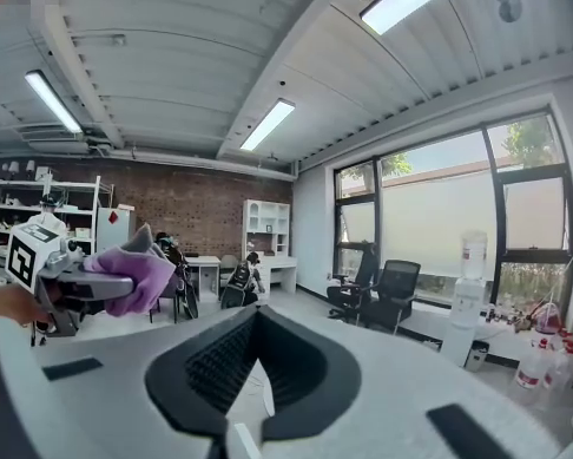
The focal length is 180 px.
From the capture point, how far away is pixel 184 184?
10.100ft

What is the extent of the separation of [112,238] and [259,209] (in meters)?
2.738

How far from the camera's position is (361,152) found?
9.011 feet

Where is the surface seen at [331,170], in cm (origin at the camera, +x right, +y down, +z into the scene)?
(96.2, -121.0, 357.8)

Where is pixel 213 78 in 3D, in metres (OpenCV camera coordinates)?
(-0.727, -1.631, 1.430)

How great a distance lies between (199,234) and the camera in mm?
3254

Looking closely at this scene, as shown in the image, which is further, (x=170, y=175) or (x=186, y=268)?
(x=170, y=175)

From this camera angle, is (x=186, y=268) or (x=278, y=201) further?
(x=278, y=201)

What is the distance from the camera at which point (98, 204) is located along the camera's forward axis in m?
1.875

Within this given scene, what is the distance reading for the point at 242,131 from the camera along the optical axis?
8.557 ft

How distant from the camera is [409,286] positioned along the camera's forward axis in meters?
1.864

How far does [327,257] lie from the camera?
11.469 ft

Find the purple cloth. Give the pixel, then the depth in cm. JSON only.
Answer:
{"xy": [132, 269], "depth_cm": 17.6}

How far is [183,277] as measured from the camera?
1977 mm

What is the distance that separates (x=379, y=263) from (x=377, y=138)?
193.8 centimetres

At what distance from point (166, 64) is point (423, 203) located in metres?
3.531

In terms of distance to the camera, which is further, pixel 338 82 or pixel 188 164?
pixel 188 164

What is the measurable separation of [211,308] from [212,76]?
3217 mm
